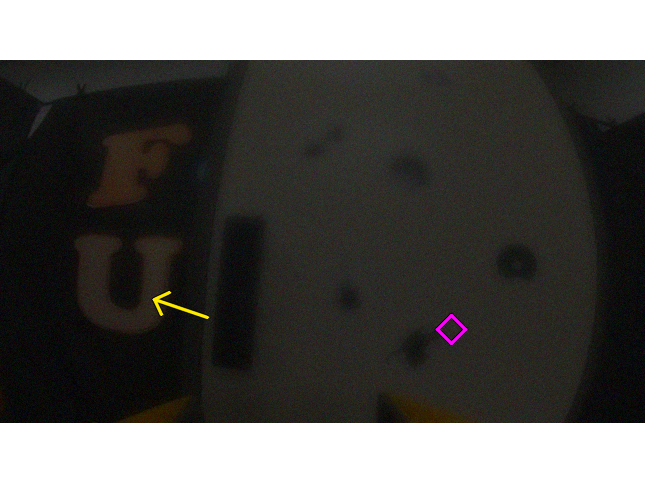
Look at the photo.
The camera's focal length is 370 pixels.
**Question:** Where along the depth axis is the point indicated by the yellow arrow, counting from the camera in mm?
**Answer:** 777

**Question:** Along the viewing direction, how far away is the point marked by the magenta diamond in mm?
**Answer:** 280

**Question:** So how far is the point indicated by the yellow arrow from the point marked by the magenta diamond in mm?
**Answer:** 718

